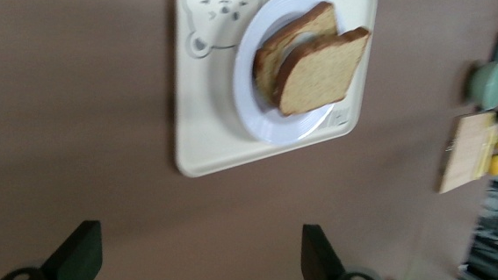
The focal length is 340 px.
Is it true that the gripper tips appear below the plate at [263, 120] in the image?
Yes.
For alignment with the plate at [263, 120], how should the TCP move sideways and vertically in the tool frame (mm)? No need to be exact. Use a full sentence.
Before approaching the plate, the arm must first move 66 millimeters right and 23 millimeters up.
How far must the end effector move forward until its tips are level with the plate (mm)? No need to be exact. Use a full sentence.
The gripper's remaining advance to be level with the plate is 333 millimeters.
